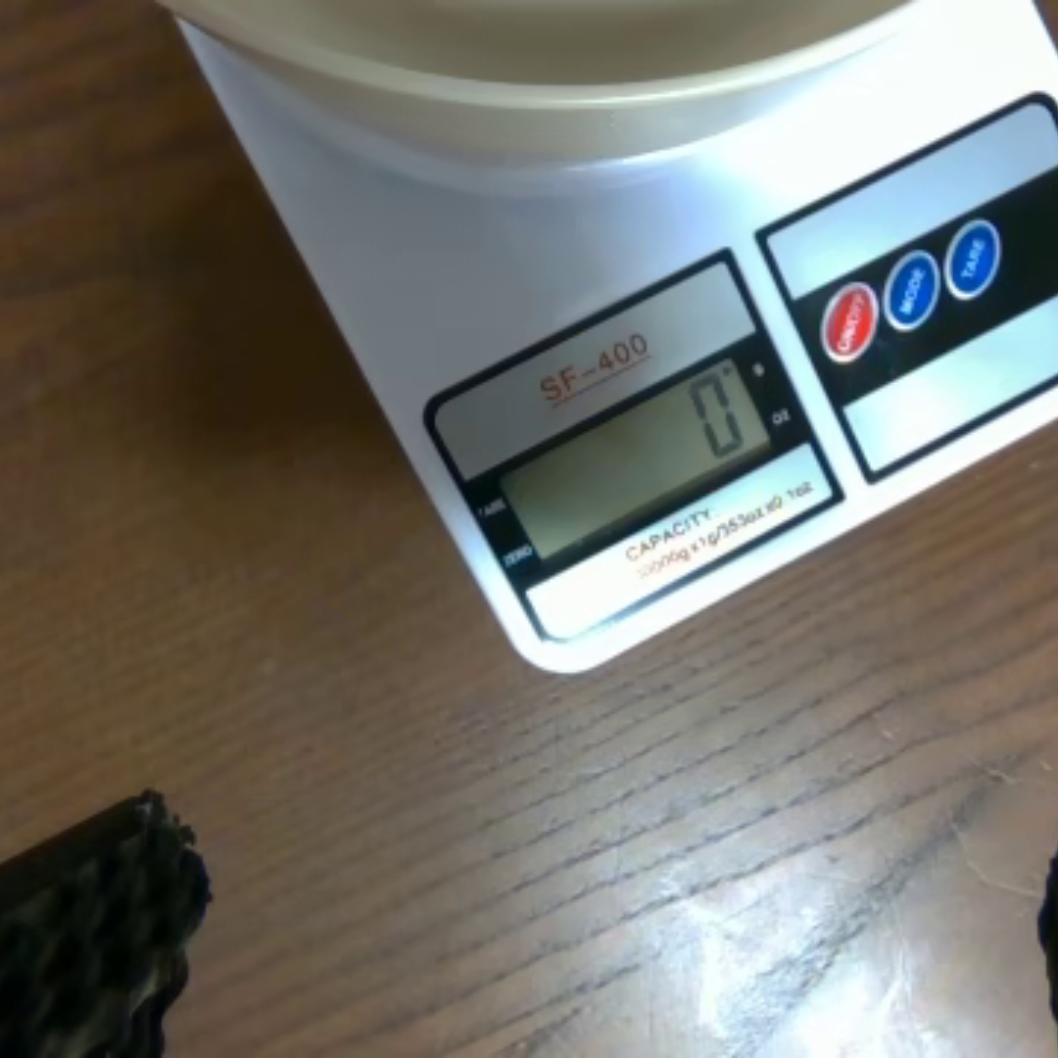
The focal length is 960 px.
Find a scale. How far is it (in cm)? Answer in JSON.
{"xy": [697, 342], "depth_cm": 18.9}
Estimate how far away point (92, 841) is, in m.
0.085
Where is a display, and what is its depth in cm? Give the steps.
Pixel: (692, 430)
Edge pixels: (518, 516), (751, 403)
Apparent size = √((751 − 518)² + (516 − 403)²) = 259 px
Physical size ≈ 5.2 cm
Depth = focal length × physical size / apparent size = 960 × 5.2 / 259 = 19.3 cm
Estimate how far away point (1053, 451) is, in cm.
21.6
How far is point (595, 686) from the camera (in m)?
0.207
